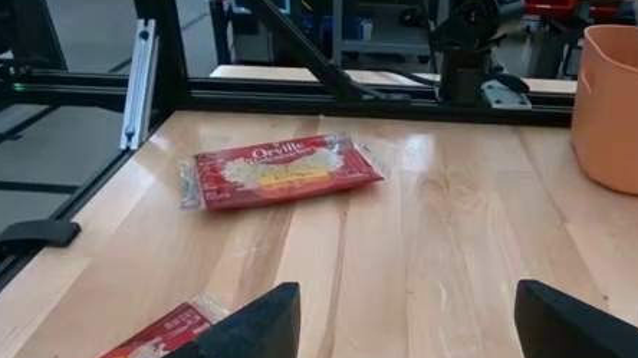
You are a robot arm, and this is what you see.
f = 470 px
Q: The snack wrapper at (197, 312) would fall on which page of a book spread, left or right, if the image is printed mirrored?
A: right
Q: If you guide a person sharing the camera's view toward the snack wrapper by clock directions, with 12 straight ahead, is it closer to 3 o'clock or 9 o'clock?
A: 9 o'clock
